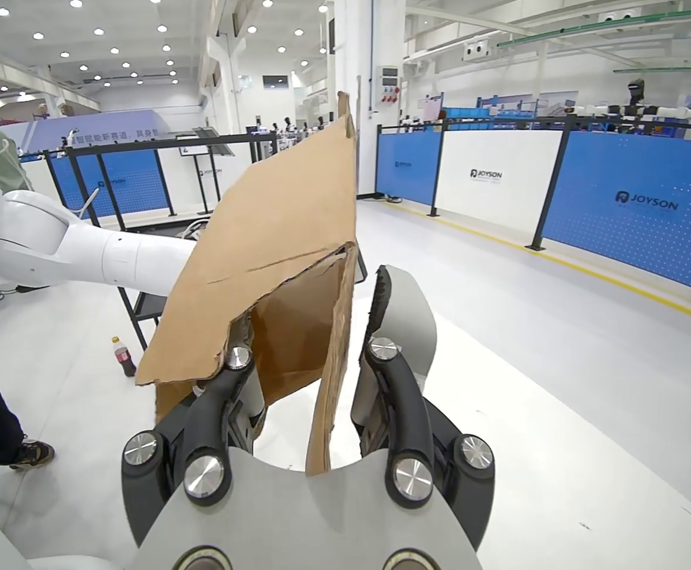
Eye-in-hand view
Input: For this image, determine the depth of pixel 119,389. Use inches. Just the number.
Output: 49.1
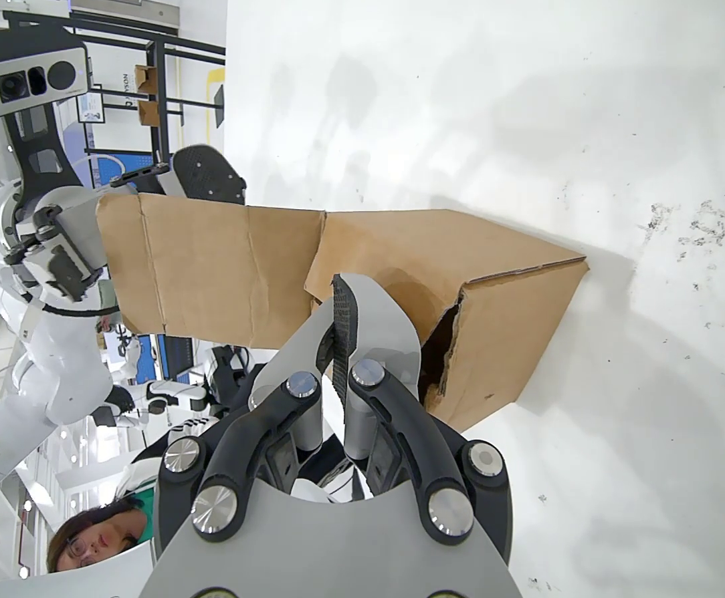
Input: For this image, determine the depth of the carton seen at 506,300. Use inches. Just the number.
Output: 4.3
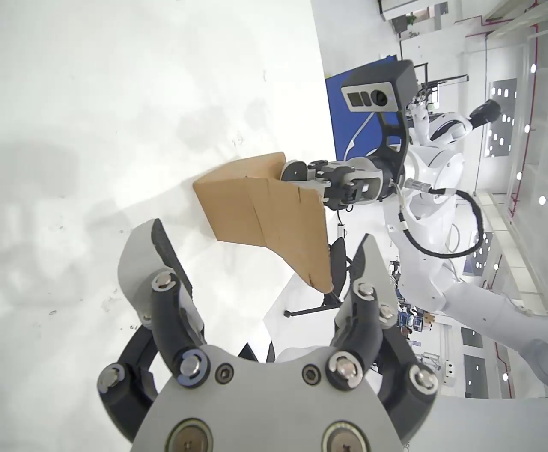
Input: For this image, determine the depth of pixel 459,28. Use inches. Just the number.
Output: 150.3
